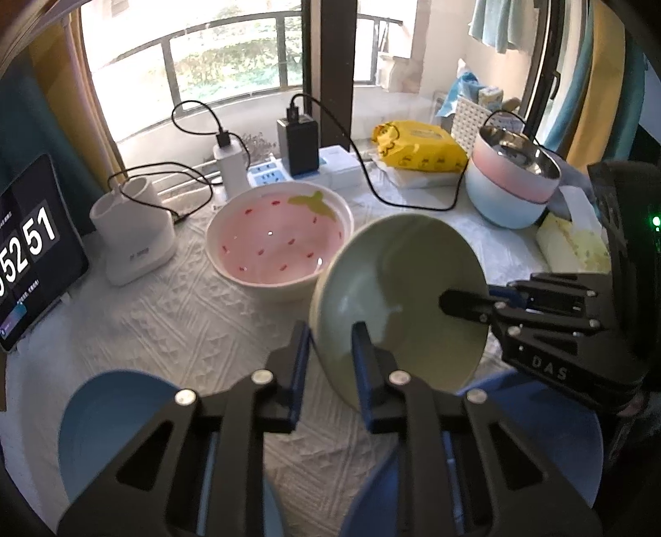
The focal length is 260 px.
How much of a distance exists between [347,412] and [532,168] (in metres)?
0.337

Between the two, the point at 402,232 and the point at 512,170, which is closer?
the point at 402,232

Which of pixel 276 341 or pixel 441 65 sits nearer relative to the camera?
pixel 276 341

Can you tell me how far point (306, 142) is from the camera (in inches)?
10.09

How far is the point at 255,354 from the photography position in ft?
0.605

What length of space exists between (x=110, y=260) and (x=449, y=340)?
35.5cm

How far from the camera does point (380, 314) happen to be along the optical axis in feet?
0.522

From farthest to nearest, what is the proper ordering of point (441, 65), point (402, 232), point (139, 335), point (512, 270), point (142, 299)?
point (441, 65)
point (512, 270)
point (142, 299)
point (139, 335)
point (402, 232)

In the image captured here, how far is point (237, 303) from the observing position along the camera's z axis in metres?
0.211

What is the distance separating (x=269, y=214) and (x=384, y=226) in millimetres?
138

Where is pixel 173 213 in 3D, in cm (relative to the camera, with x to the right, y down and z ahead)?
(-19.8, -6.9, 27.2)

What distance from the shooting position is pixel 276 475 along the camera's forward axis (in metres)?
0.129

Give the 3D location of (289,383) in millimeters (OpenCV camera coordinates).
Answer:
(-13, 37, 76)

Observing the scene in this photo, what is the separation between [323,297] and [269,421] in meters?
0.066

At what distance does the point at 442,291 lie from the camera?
159mm

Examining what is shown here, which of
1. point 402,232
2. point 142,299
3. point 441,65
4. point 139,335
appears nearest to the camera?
point 402,232

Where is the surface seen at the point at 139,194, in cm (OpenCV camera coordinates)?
(-20.3, -7.8, 20.7)

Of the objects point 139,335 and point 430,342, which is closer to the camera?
point 430,342

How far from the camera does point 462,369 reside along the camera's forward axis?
0.456ft

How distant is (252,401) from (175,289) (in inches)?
7.84

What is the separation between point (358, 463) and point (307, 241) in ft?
0.642

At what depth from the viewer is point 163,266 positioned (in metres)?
0.233

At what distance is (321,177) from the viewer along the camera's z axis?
290 millimetres
